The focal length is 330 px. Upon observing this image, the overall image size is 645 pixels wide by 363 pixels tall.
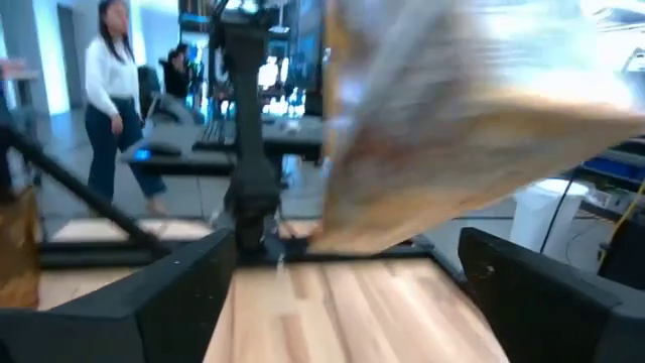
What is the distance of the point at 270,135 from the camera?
1.072 m

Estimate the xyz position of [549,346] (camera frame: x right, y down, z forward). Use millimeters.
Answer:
(51, 36, 71)

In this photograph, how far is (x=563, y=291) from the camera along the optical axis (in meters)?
0.067

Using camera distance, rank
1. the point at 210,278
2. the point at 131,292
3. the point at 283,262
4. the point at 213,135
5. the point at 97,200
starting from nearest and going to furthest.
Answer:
the point at 131,292
the point at 210,278
the point at 97,200
the point at 283,262
the point at 213,135

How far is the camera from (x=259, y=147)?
1.827 feet

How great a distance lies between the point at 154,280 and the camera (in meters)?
0.067

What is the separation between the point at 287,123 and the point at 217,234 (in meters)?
1.187

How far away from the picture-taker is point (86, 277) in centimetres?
50.3

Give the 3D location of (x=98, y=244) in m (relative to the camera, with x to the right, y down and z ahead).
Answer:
(-0.388, 0.107, 0.563)

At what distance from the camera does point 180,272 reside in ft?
0.233

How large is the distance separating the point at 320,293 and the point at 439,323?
18.7 cm

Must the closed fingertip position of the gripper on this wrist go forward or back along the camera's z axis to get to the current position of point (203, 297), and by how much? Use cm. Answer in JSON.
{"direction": "back", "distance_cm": 2.8}

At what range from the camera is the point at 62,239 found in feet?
1.866

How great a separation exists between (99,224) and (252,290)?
376 mm

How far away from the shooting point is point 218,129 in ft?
4.183

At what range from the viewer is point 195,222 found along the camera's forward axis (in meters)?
0.719

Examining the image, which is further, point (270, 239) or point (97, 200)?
point (270, 239)

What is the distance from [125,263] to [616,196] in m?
4.158

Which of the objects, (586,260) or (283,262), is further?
(586,260)

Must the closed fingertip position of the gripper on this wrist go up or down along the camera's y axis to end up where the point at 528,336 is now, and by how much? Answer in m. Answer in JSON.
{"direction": "down", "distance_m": 0.018}

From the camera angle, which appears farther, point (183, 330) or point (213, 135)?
point (213, 135)

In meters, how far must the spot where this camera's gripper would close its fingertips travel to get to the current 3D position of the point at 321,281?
0.475

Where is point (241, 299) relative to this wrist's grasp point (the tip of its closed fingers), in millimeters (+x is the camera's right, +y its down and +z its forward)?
(-130, 159, 384)

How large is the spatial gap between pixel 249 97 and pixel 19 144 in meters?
0.325

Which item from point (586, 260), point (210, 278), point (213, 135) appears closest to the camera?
point (210, 278)

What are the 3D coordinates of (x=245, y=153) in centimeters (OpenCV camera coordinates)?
(-12.5, -5.0, 54.7)

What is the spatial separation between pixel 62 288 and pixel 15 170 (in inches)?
7.15
